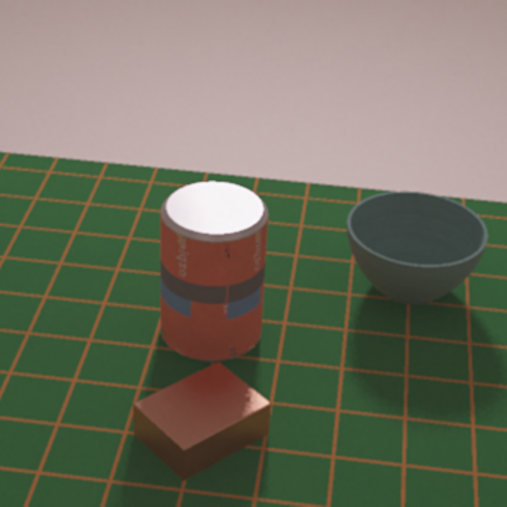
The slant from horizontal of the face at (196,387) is 0 degrees.
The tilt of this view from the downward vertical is 56 degrees.
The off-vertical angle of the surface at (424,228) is 28 degrees.
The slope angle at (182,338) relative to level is 90 degrees.
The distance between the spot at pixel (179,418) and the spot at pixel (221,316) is 3.7 inches.
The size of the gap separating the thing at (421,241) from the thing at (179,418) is 5.9 inches.
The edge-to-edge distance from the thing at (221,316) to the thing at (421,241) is 3.1 inches.
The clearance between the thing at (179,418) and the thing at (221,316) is 1.2 inches.
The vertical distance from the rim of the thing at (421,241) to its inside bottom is 2.0 inches.
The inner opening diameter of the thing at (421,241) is 4.0 inches.
